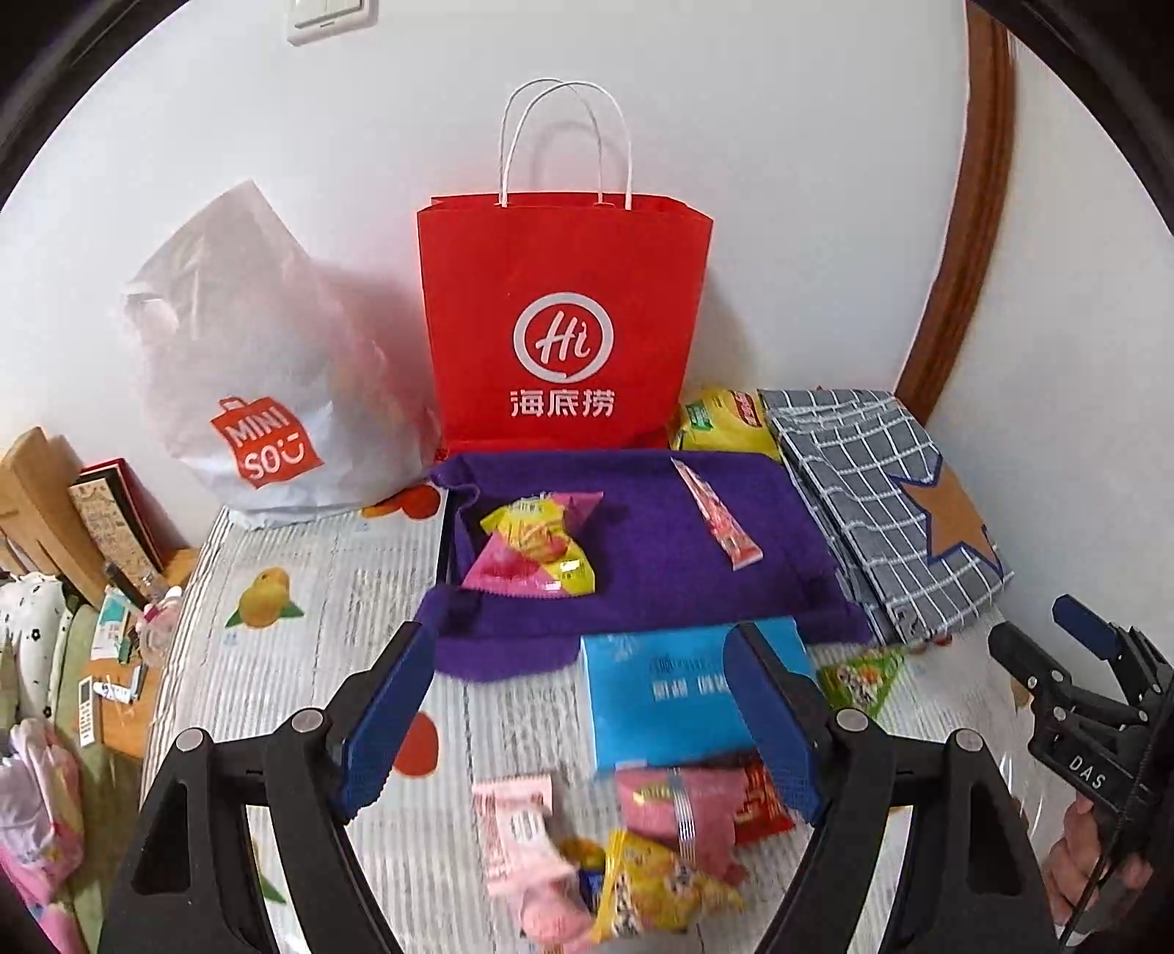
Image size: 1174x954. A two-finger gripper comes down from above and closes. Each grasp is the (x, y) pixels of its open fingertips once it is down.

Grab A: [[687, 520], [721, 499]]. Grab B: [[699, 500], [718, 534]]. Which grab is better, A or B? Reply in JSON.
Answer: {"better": "A", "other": "too_narrow"}

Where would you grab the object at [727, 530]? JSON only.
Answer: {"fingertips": [[679, 521], [732, 509]]}

